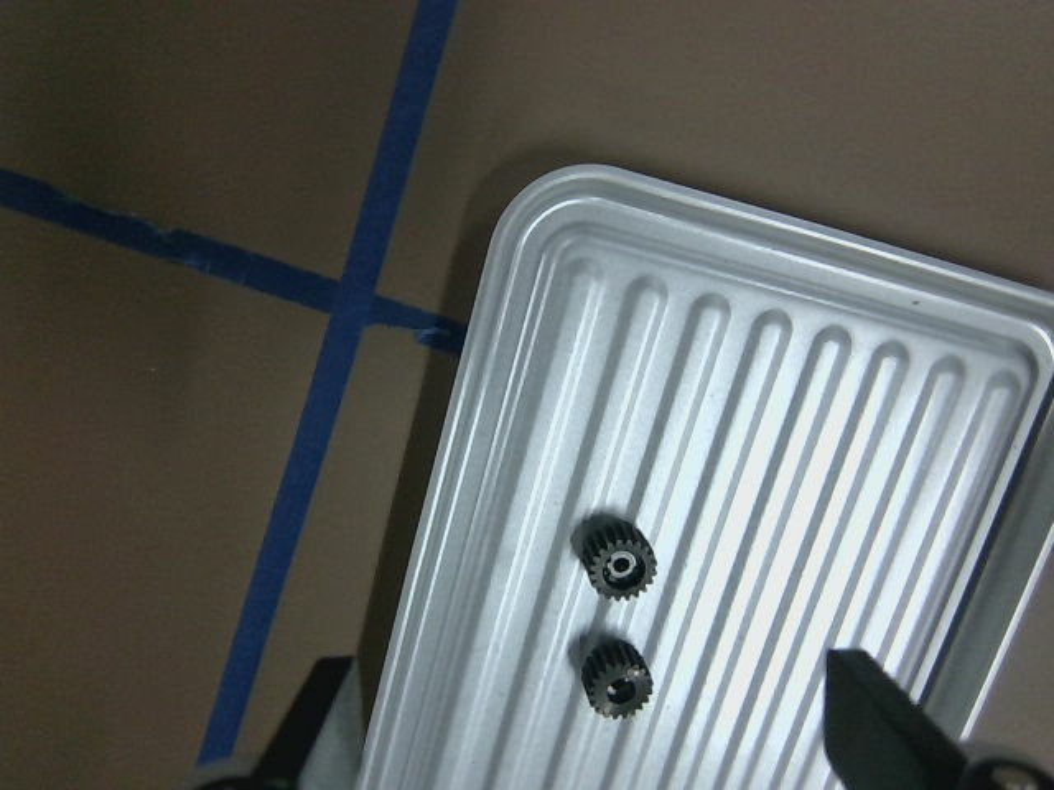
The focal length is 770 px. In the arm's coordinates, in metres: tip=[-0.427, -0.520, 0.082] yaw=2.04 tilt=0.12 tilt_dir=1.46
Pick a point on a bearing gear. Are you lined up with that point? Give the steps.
Bearing gear: at (616, 678)
Going straight down, the gripper lands at: (541, 532)
Error right in the picture ≈ 0.022 m
Error up in the picture ≈ -0.047 m
Picture right, in the arm's axes = (cos(yaw), sin(yaw)) = (cos(2.04), sin(2.04)) = (-0.452, 0.892)
Picture up, in the arm's axes = (-sin(yaw), cos(yaw)) = (-0.892, -0.452)
Move = error right × picture right + error up × picture up = 0.022 × (-0.452, 0.892) + (-0.047) × (-0.892, -0.452) = (0.032, 0.041) m
Goal = tip + move = (-0.427, -0.520) + (0.032, 0.041) = (-0.395, -0.479) m
Length of the move = √(0.032² + 0.041²) = 0.052 m
Lined up (within 0.02 m)? 0.052 ≥ 0.02, so no
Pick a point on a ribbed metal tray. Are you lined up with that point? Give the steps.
Ribbed metal tray: at (802, 402)
Going straight down, the gripper lands at: (541, 532)
Error right in the picture ≈ 0.083 m
Error up in the picture ≈ 0.039 m
Picture right, in the arm's axes = (cos(yaw), sin(yaw)) = (cos(2.04), sin(2.04)) = (-0.452, 0.892)
Picture up, in the arm's axes = (-sin(yaw), cos(yaw)) = (-0.892, -0.452)
Move = error right × picture right + error up × picture up = 0.083 × (-0.452, 0.892) + 0.039 × (-0.892, -0.452) = (-0.072, 0.056) m
Goal = tip + move = (-0.427, -0.520) + (-0.072, 0.056) = (-0.499, -0.464) m
Length of the move = √((-0.072)² + 0.056²) = 0.091 m
Lined up (within 0.02 m)? 0.091 ≥ 0.02, so no
